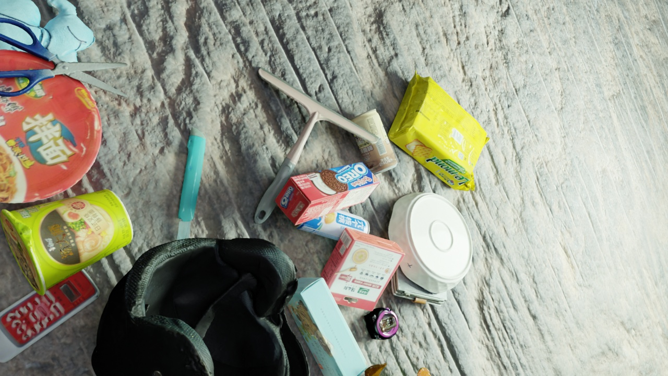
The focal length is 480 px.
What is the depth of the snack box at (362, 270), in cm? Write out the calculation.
Endpoints: (377, 236), (341, 305)
Real size ≈ 13.6 cm
Apparent size = √((377 − 341)² + (305 − 236)²) = 78 px
Distance from the camera = focal length × real size / apparent size = 480 × 13.6 / 78 = 83.7 cm
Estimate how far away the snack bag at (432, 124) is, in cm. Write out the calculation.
Endpoints: (415, 73), (473, 189)
Real size ≈ 27.4 cm
Apparent size = √((473 − 415)² + (189 − 73)²) = 130 px
Distance from the camera = focal length × real size / apparent size = 480 × 27.4 / 130 = 101.2 cm
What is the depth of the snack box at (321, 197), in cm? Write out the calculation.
Endpoints: (278, 206), (373, 173)
Real size ≈ 16.8 cm
Apparent size = √((373 − 278)² + (206 − 173)²) = 101 px
Distance from the camera = focal length × real size / apparent size = 480 × 16.8 / 101 = 79.8 cm
